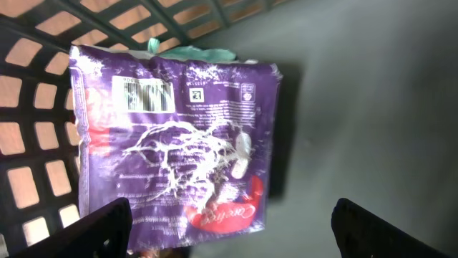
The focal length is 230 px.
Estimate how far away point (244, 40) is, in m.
0.206
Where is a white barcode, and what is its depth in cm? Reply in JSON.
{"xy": [143, 94], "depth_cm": 12.8}
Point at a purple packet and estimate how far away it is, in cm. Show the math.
Location: (175, 143)
Endpoints: (79, 146), (269, 164)
Size in pixels = √((269 − 79)² + (164 − 146)²) = 191 px
Real size ≈ 11.5 cm
Depth = focal length × real size / size in pixels = 230 × 11.5 / 191 = 13.8 cm
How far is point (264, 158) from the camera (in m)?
0.151
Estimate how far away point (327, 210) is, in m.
0.202
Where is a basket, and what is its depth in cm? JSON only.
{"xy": [36, 86], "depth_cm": 16.3}
